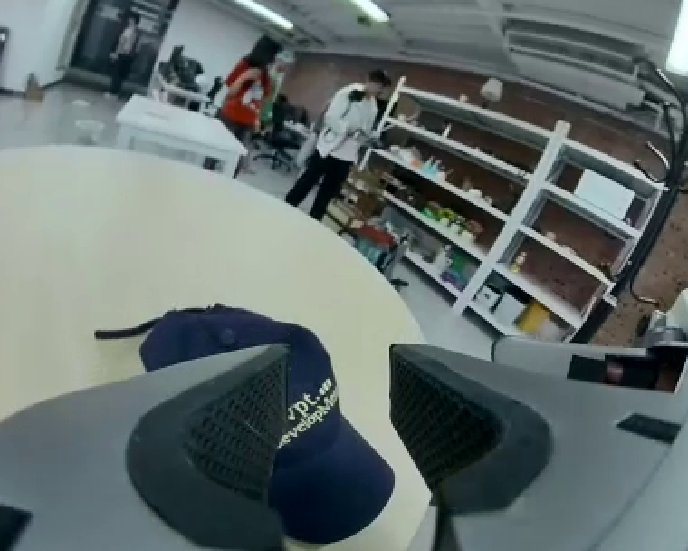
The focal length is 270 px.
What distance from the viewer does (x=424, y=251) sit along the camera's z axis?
308.4 cm

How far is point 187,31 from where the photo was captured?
330.8 cm

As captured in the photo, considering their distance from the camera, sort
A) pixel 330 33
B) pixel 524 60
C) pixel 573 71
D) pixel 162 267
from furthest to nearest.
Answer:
pixel 330 33
pixel 524 60
pixel 573 71
pixel 162 267

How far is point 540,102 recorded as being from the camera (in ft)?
7.401

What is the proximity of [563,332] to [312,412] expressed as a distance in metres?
2.923

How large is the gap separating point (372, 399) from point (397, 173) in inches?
138.89

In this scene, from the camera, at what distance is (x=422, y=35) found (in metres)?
2.916

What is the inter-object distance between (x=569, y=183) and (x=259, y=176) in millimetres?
3688

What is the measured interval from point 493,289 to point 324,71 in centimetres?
505.1

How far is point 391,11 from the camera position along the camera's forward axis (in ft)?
8.083

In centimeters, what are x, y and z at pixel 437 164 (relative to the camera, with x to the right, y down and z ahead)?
(101.9, -116.8, 270.4)

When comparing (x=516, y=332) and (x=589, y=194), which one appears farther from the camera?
(x=516, y=332)

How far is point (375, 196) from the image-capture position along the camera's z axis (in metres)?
3.192

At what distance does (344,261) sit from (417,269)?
2.535 meters

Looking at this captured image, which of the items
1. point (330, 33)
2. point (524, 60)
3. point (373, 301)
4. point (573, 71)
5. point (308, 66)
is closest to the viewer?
point (373, 301)

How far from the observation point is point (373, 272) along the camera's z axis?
0.705 meters

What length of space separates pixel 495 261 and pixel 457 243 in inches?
17.22

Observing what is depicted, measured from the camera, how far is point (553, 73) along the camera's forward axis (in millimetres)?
1857

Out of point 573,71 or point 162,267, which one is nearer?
point 162,267

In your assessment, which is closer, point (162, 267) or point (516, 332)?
point (162, 267)

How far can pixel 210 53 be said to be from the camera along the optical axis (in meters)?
3.775

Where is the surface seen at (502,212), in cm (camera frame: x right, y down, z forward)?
(142.0, -50.8, 222.1)

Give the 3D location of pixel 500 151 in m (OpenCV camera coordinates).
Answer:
(1.796, -1.329, 2.650)
